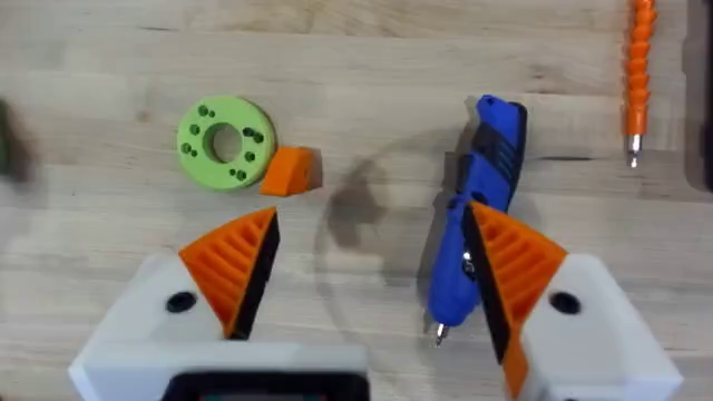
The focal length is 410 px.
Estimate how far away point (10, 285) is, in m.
0.417
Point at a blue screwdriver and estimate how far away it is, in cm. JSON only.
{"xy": [491, 165], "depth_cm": 34.4}
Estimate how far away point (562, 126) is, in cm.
37.5
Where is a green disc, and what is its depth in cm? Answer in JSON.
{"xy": [218, 110], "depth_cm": 37.3}
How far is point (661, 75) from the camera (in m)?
0.367
